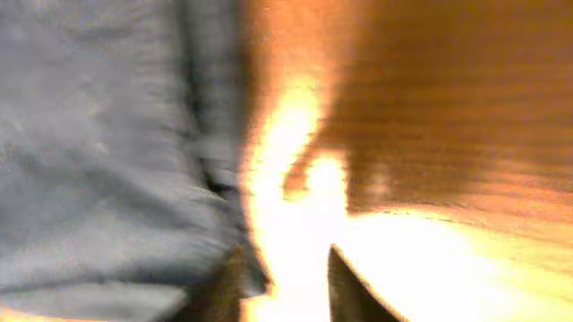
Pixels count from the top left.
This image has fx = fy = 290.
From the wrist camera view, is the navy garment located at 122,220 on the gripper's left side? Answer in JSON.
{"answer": true}
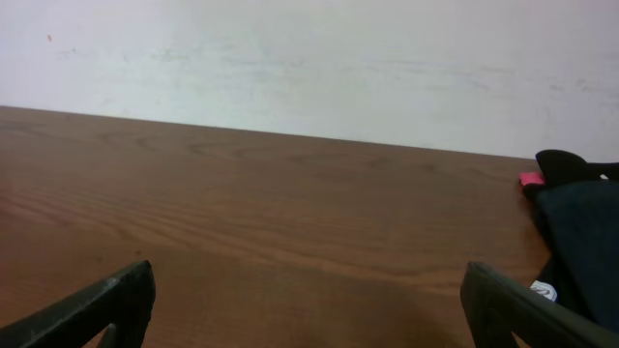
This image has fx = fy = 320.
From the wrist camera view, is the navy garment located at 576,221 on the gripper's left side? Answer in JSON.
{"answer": false}
